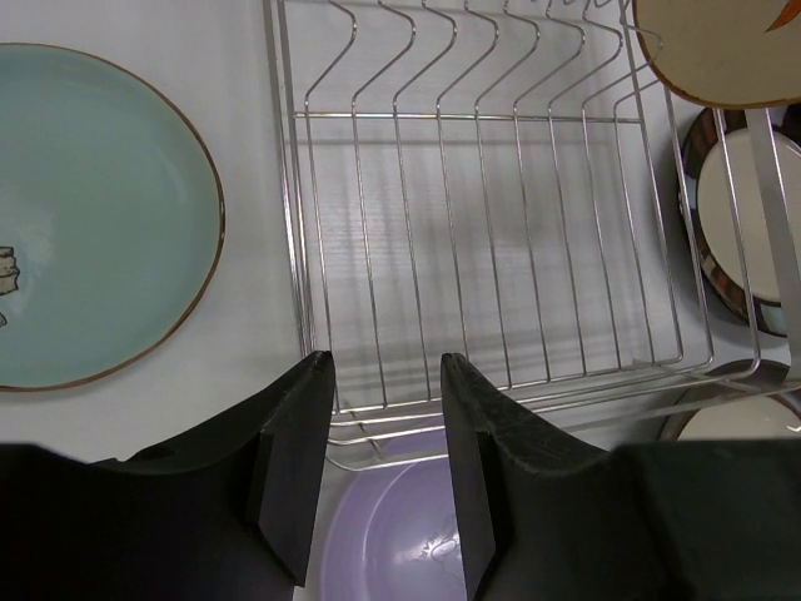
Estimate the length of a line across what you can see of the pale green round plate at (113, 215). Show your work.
Actual span ~ 18.5 cm
Edge pixels: (112, 64), (112, 371)
Apparent span = 371 - 64 = 307 px
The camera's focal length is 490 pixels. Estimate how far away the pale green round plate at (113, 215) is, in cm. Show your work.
Distance = focal length * actual span / apparent span = 490 * 18.5 / 307 = 29.5 cm
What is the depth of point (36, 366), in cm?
27.2
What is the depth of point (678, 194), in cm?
39.8
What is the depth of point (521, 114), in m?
0.384
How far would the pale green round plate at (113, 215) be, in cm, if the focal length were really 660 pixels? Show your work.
Distance = focal length * actual span / apparent span = 660 * 18.5 / 307 = 39.8 cm
